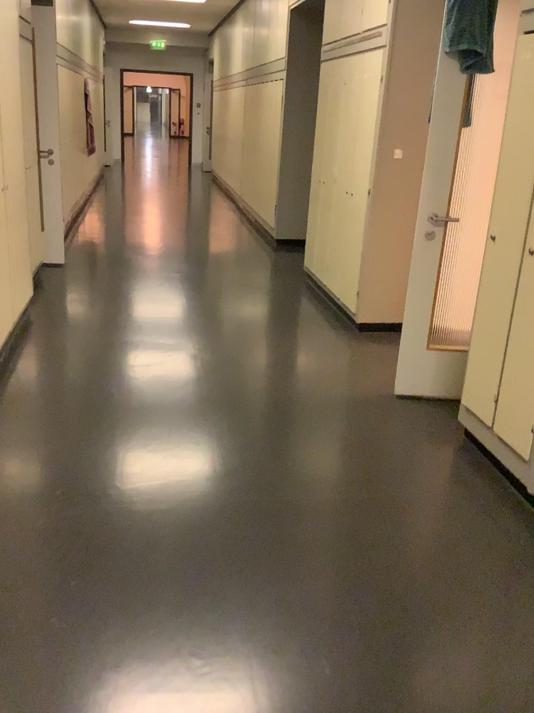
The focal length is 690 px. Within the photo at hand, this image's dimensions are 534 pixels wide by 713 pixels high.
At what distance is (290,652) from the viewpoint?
6.41ft

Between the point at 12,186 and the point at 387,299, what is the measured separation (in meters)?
2.51

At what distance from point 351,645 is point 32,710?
87 cm

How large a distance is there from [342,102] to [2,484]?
3577 millimetres

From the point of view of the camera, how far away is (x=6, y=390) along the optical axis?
136 inches

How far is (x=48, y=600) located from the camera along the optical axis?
2072 millimetres

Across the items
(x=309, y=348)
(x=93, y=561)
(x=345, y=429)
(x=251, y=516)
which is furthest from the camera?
(x=309, y=348)

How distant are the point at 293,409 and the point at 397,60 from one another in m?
2.37

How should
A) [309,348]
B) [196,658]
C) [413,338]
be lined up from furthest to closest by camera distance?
[309,348] > [413,338] > [196,658]

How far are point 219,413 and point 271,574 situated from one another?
1.24 meters

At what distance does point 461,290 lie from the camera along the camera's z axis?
4.60 metres

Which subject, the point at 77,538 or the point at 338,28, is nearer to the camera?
the point at 77,538

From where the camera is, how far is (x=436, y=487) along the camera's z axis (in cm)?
287

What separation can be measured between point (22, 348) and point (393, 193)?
257 cm

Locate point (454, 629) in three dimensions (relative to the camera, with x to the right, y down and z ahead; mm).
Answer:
(561, 813, 2084)

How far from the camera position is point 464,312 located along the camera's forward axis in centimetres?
454

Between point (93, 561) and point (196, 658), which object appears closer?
point (196, 658)

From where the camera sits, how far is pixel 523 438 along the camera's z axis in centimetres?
270

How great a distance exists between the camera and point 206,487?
9.03 feet

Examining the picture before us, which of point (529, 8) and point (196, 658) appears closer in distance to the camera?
point (196, 658)

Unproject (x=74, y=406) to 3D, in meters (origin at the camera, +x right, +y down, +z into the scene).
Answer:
(-0.95, 0.25, 3.36)

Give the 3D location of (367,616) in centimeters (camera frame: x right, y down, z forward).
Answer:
(31, 79, 211)

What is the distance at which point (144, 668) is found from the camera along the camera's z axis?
6.09 ft
